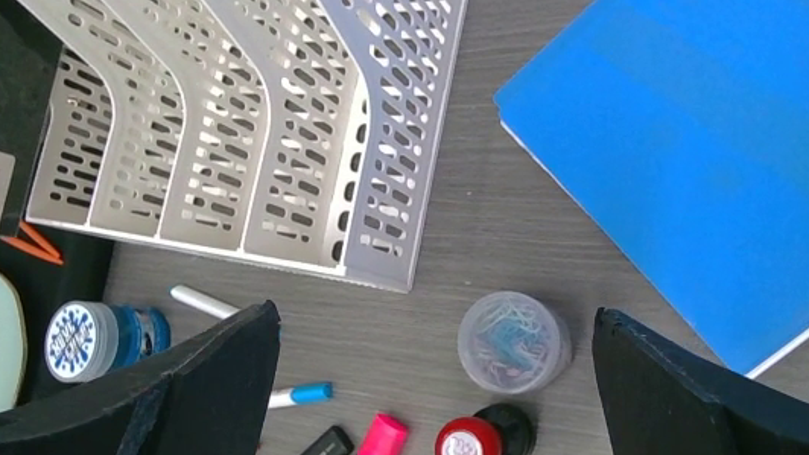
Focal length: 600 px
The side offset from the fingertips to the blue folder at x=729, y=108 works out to 17.5 cm right.
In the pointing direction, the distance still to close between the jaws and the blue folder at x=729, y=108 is 21.3 cm.
